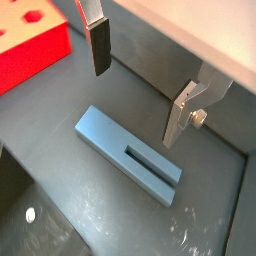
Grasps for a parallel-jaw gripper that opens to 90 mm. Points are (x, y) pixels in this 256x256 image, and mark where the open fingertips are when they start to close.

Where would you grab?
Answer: [[113, 176], [135, 133]]

